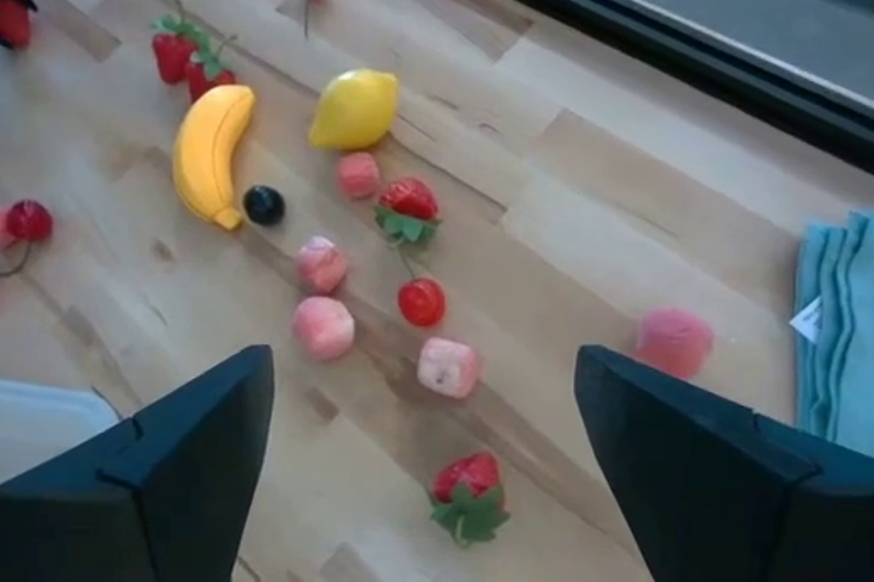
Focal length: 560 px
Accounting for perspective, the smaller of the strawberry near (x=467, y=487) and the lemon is the strawberry.
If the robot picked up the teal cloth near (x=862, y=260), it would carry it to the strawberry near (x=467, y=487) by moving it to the left in the frame.
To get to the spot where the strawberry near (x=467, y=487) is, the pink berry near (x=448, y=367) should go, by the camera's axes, 0.6 centimeters to the right, 4.8 centimeters down and 2.4 centimeters back.
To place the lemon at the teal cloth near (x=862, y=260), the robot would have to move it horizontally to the right in the image.
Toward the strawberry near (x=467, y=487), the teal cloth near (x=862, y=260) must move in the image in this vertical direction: down.
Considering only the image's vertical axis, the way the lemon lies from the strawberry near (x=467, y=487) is up.
